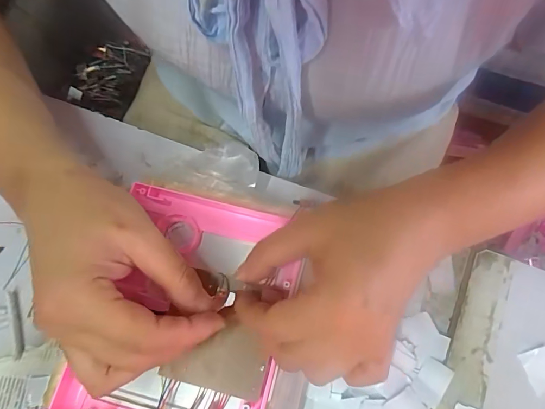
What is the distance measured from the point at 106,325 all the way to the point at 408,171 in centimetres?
33.3

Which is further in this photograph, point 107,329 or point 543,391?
point 543,391

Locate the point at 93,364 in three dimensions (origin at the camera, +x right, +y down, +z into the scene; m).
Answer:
(-0.097, 0.088, 0.204)

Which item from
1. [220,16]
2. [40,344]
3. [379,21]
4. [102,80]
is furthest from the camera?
[102,80]

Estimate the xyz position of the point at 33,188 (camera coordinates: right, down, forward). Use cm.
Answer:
(-12.7, -0.8, 20.8)

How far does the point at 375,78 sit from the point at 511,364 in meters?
0.219

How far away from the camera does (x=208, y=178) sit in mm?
282

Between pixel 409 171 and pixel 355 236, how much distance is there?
239mm

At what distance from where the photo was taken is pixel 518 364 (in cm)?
25.2

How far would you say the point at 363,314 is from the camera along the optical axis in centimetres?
18.2

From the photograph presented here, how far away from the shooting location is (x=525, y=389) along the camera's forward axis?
24.8 cm

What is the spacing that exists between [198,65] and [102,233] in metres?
0.140

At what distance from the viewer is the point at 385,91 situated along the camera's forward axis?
0.243m

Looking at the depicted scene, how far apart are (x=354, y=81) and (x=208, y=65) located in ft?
0.332

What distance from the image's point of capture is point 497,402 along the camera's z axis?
0.245 meters

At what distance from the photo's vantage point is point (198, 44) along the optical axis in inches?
9.95

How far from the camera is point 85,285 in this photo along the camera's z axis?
0.583 feet

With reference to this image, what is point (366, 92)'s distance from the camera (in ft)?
0.797

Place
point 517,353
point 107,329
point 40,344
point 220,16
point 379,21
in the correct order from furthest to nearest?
point 40,344 → point 517,353 → point 220,16 → point 379,21 → point 107,329

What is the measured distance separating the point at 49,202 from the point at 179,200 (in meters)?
0.095

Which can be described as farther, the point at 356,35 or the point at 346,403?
the point at 346,403

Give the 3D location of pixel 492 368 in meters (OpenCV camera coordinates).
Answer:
(0.156, 0.116, 0.252)

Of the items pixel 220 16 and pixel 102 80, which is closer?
pixel 220 16
